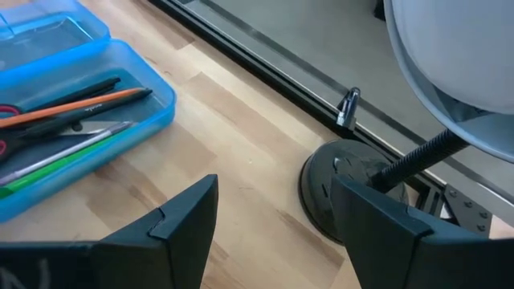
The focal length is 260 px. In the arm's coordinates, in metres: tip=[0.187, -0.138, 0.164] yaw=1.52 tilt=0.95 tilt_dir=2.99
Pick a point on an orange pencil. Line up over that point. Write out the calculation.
Orange pencil: pixel (88, 102)
Spot straight below the gripper: (239, 261)
Offset right in the picture ≈ -0.182 m
Offset up in the picture ≈ 0.159 m
Picture right, in the arm's axes = (cos(yaw), sin(yaw)) = (cos(1.52), sin(1.52)) = (0.051, 0.999)
Picture up, in the arm's axes = (-sin(yaw), cos(yaw)) = (-0.999, 0.051)
Move = offset right × picture right + offset up × picture up = -0.182 × (0.051, 0.999) + 0.159 × (-0.999, 0.051) = (-0.168, -0.174) m
Target = tip + move = (0.187, -0.138) + (-0.168, -0.174) = (0.019, -0.312) m
Distance to move = √((-0.168)² + (-0.174)²) = 0.242 m
Lined up before moving (within 0.02 m)? 0.242 ≥ 0.02, so no
